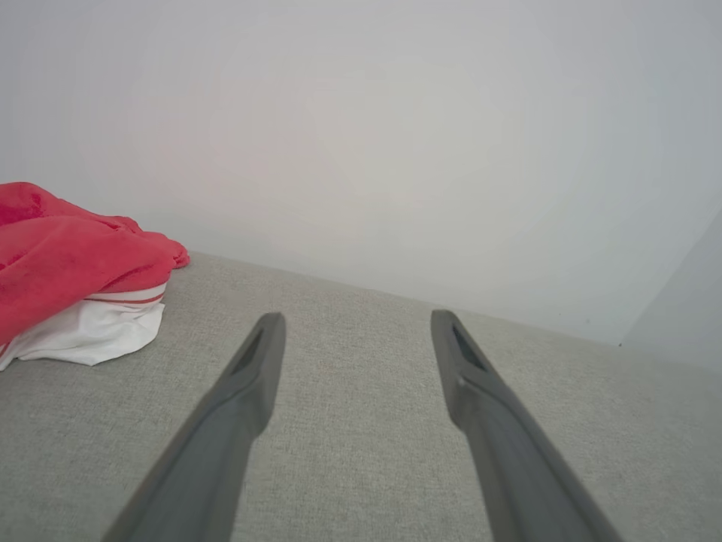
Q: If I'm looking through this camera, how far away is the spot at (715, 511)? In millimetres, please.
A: 272
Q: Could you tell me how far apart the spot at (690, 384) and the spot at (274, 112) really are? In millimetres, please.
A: 675
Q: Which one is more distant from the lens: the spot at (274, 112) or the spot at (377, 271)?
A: spot at (377, 271)
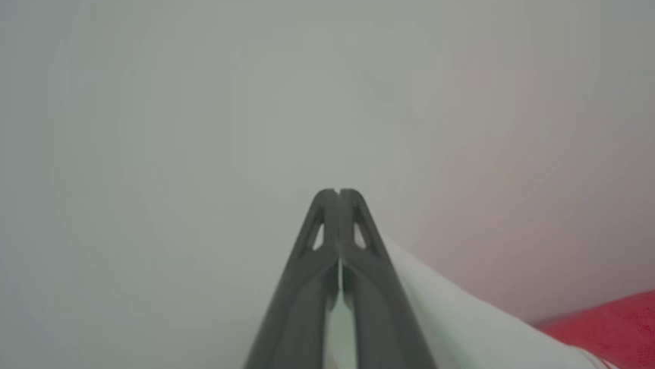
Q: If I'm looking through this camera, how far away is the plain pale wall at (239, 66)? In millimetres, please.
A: 182
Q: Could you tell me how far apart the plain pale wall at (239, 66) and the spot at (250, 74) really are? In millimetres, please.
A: 6
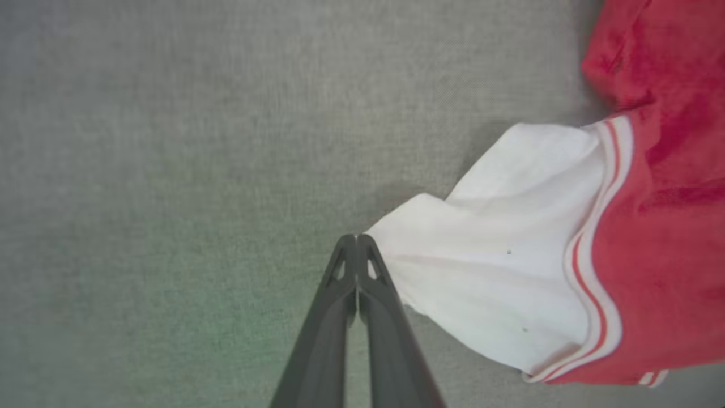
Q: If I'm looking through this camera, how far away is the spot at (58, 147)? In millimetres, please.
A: 104
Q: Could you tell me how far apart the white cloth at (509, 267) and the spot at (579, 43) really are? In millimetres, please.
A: 133
